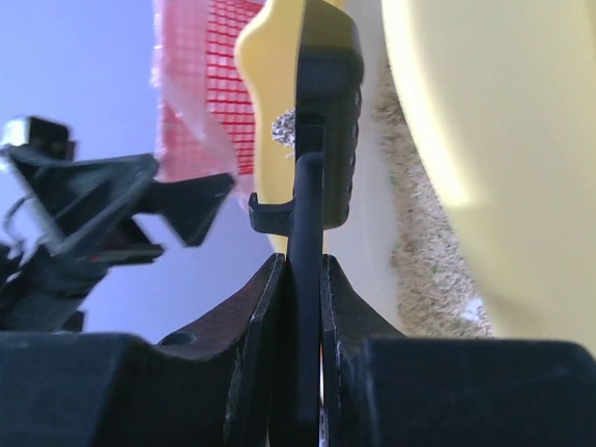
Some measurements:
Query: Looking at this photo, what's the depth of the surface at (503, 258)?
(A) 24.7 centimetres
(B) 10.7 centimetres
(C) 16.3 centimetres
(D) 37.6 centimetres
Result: (B) 10.7 centimetres
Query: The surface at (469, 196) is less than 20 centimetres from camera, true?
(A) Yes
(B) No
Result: (A) Yes
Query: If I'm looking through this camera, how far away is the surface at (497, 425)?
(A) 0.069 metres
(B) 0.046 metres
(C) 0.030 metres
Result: (C) 0.030 metres
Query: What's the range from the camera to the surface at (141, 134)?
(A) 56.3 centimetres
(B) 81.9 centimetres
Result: (B) 81.9 centimetres
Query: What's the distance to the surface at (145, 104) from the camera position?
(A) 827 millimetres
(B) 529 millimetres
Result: (A) 827 millimetres
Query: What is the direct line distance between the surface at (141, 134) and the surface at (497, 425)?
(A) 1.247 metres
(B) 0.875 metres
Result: (B) 0.875 metres
